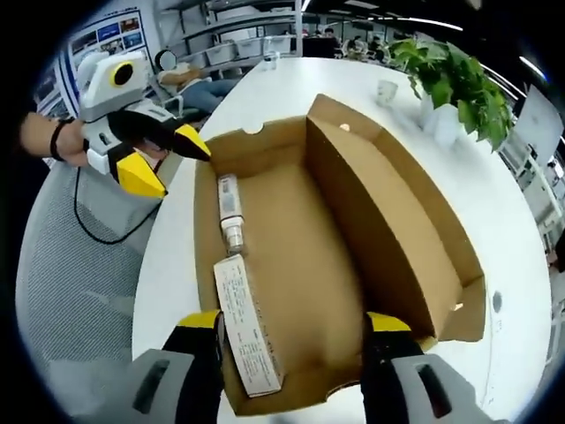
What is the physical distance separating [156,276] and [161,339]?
9.2 centimetres

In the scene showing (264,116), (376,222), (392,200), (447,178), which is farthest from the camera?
(264,116)

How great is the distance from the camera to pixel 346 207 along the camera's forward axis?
203 millimetres

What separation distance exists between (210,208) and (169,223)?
11.7cm

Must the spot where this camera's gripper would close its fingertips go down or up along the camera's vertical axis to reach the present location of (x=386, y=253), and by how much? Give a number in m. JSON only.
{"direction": "up", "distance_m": 0.031}

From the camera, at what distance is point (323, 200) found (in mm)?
257

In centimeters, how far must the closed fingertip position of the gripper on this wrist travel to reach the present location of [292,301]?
6.9

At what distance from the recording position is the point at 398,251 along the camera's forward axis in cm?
13.0

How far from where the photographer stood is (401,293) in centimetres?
13.1

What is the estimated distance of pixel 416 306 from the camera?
112 millimetres

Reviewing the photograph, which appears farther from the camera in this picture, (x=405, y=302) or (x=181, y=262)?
(x=181, y=262)

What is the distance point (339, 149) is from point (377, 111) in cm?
39.0

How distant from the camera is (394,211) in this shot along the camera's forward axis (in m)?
0.160

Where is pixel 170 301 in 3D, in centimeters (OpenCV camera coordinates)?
(-15.7, 9.9, 19.3)

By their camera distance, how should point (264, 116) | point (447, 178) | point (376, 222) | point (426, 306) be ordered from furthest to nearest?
point (264, 116) → point (447, 178) → point (376, 222) → point (426, 306)

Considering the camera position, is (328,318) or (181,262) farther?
(181,262)

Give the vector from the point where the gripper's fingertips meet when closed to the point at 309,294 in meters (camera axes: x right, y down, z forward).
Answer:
(0.009, 0.020, 0.067)

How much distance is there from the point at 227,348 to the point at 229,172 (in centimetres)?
23.6

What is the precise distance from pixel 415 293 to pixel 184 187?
36.0 centimetres

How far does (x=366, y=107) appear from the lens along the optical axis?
432 mm

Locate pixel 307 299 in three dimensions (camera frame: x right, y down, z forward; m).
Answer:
(0.018, 0.079, 0.192)

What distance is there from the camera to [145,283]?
0.204 meters

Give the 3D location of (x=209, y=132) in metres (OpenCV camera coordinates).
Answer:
(-0.198, -0.227, 0.383)

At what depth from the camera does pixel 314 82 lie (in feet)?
1.820

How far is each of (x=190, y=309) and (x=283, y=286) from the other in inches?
4.79

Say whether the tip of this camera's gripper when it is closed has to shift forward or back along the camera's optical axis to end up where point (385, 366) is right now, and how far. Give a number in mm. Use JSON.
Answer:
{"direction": "back", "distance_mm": 79}

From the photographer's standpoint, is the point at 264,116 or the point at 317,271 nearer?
the point at 317,271
